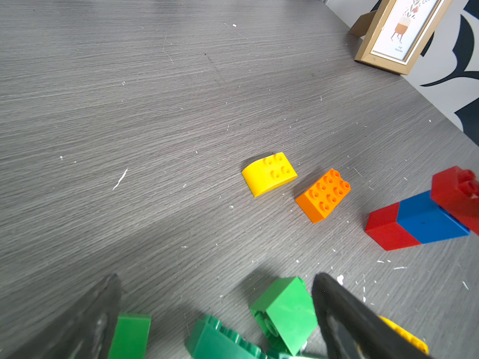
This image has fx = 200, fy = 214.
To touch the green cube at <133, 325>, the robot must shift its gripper 4.8 cm left, 4.5 cm down and 0.7 cm forward.
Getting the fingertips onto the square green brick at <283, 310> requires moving 5.2 cm right, 6.4 cm down and 2.7 cm forward.
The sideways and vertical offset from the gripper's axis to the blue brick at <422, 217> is 20.3 cm right and 3.6 cm down.
